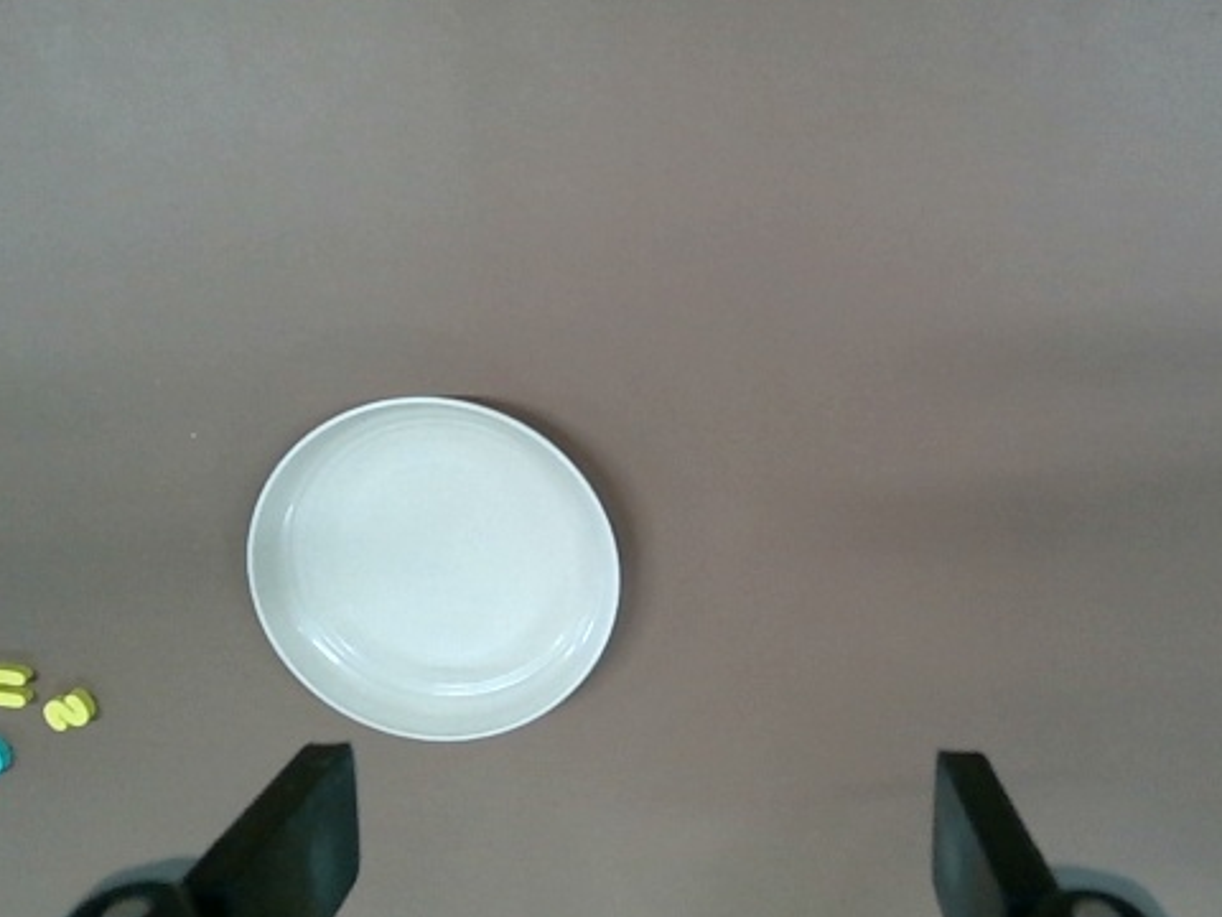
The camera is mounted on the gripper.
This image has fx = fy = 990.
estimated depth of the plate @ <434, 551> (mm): 548
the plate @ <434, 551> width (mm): 198
